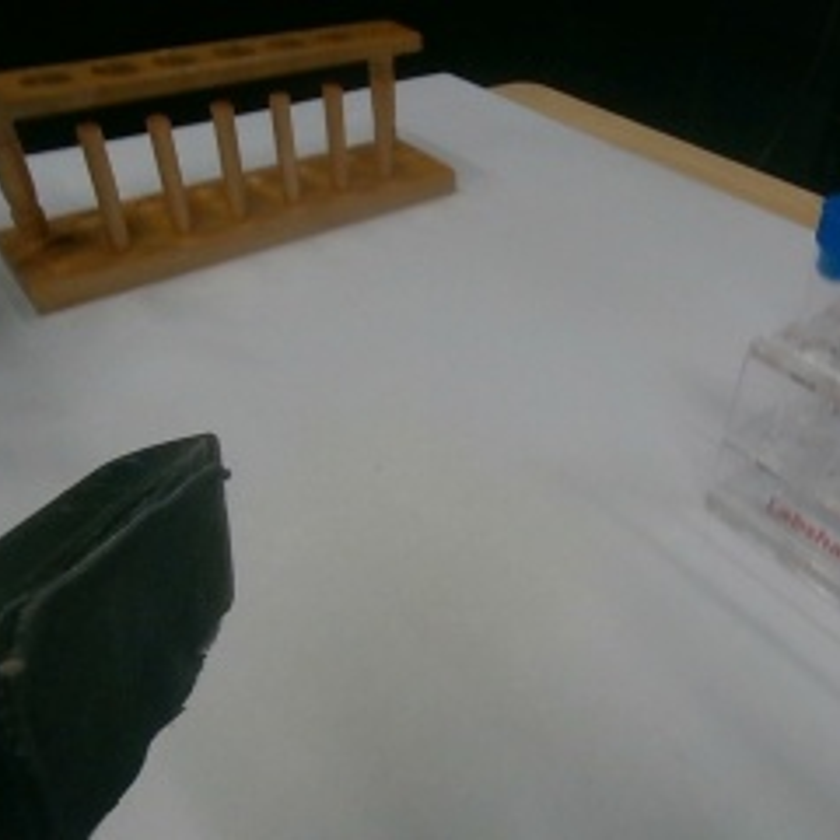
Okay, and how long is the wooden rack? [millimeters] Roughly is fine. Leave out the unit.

204

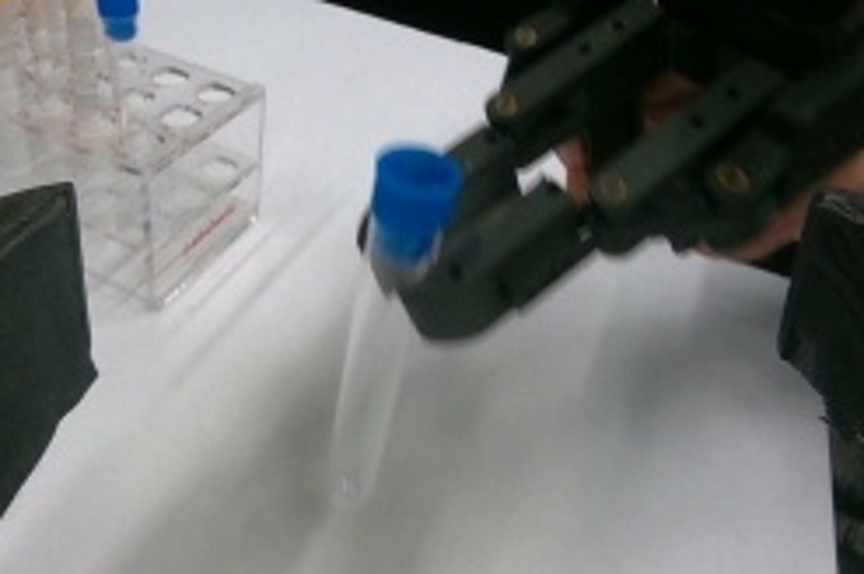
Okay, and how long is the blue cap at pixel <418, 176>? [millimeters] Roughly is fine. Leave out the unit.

22

